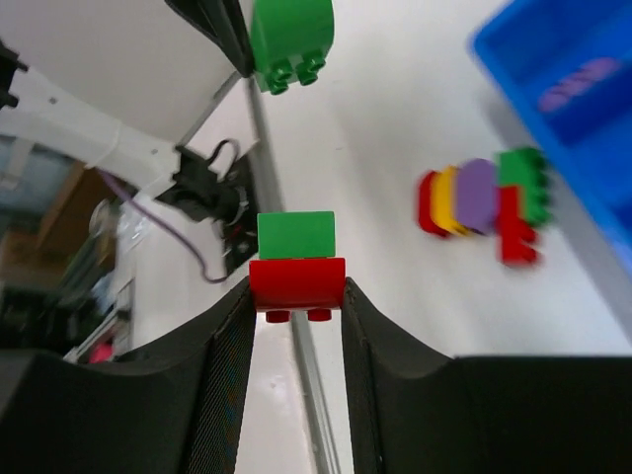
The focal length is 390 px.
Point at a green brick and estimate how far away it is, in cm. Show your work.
Location: (288, 234)
Edge pixels: (258, 236), (334, 233)
Apparent span = sqrt((334 - 258)^2 + (236 - 233)^2) = 76 px
Physical span: about 3.0 cm
Distance from the camera = focal length * physical span / apparent span = 390 * 3.0 / 76 = 15.4 cm
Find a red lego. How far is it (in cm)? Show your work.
Location: (516, 234)
Edge pixels: (514, 185), (520, 265)
Apparent span = sqrt((520 - 514)^2 + (265 - 185)^2) = 80 px
Physical span: about 6.5 cm
Distance from the camera = focal length * physical span / apparent span = 390 * 6.5 / 80 = 31.7 cm
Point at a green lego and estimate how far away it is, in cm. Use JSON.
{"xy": [290, 30], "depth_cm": 15.5}
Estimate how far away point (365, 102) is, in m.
0.507
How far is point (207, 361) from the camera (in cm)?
7.8
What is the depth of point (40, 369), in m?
0.036
